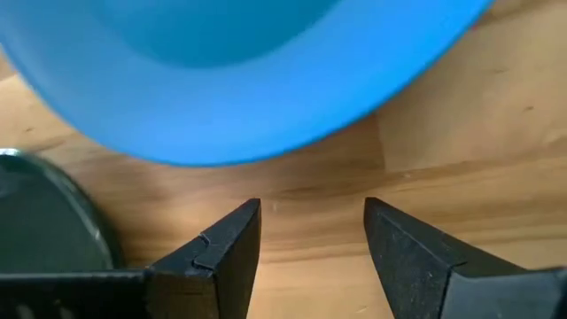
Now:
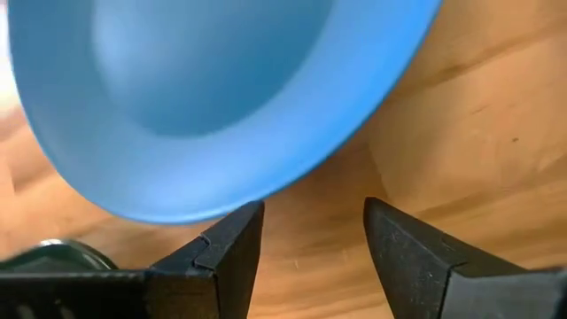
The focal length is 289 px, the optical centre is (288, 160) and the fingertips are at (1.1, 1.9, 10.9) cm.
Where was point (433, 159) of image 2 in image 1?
[438, 117]
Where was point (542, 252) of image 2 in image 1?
[528, 223]
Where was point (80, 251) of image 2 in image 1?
[40, 167]
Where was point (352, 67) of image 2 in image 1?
out of view
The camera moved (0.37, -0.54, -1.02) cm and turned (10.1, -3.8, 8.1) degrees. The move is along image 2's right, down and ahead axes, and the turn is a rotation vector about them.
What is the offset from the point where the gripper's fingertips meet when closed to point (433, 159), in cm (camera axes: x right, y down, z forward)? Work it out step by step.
In image 1: (438, 117)
Lens distortion: small
With the camera's turn undone = (438, 117) rotated by (-10.1, 3.8, -8.1) degrees = (456, 145)
Shift in x = 456 - 433 = 23 px
Pixels from centre = 456 - 288 = 168 px
Depth = (focal length * move right - pixels from centre * move ahead) / shift = (289 * 0.37 - 168 * (-1.02)) / 23 = (106.93 - (-171.36)) / 23 = 278.29 / 23 = 12.1 cm
Right of the camera = (x - centre x) * depth / focal length = (433 - 288) * 12.1 / 289 = 6.1 cm
Down from the camera = (y - centre y) * depth / focal length = (159 - 160) * 12.1 / 289 = 0.0 cm
From the fingertips = (right, down, depth) - fingertips = (6.1, 0.0, 12.1) - (1.1, 1.9, 10.9) = (5.0, -1.9, 1.2) cm
Would the fingertips close on that exact spot? no
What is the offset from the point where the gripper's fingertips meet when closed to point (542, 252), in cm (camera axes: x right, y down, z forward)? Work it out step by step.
In image 1: (528, 223)
Lens distortion: small
With the camera's turn undone = (528, 223) rotated by (-10.1, 3.8, -8.1) degrees = (586, 244)
Shift in x = 586 - 542 = 44 px
Pixels from centre = 586 - 288 = 298 px
Depth = (focal length * move right - pixels from centre * move ahead) / shift = (289 * 0.37 - 298 * (-1.02)) / 44 = (106.93 - (-303.96)) / 44 = 410.89 / 44 = 9.3 cm
Right of the camera = (x - centre x) * depth / focal length = (542 - 288) * 9.3 / 289 = 8.2 cm
Down from the camera = (y - centre y) * depth / focal length = (252 - 160) * 9.3 / 289 = 3.0 cm
From the fingertips = (right, down, depth) - fingertips = (8.2, 3.0, 9.3) - (1.1, 1.9, 10.9) = (7.1, 1.1, -1.6) cm
Would the fingertips close on that exact spot? no
